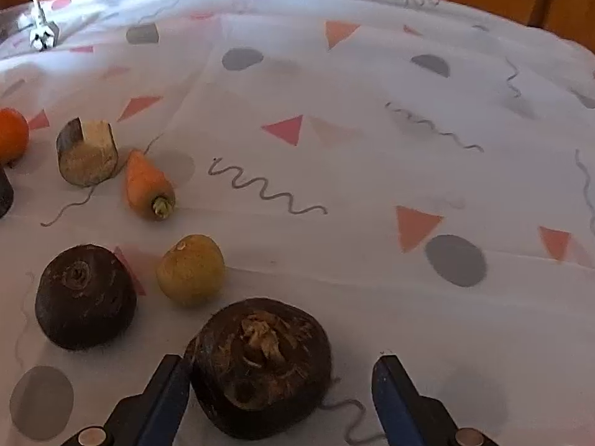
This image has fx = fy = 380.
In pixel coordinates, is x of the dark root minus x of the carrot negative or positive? positive
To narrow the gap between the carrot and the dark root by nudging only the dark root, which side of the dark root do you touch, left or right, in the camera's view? right
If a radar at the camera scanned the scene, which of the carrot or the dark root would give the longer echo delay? the carrot
